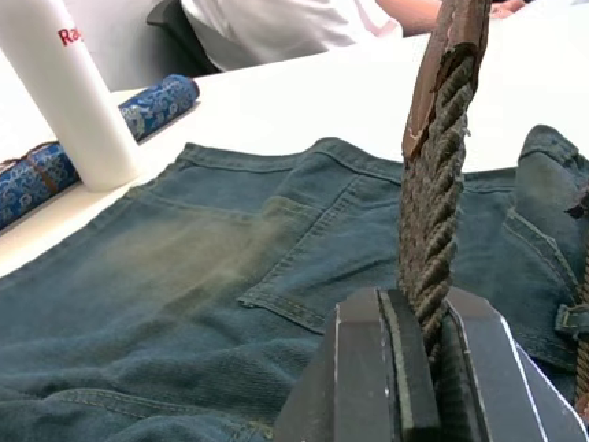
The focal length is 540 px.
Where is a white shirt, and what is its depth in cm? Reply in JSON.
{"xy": [251, 18], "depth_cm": 79.6}
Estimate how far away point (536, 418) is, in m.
0.06
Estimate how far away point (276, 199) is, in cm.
38.9
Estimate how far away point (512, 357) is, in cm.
6.9
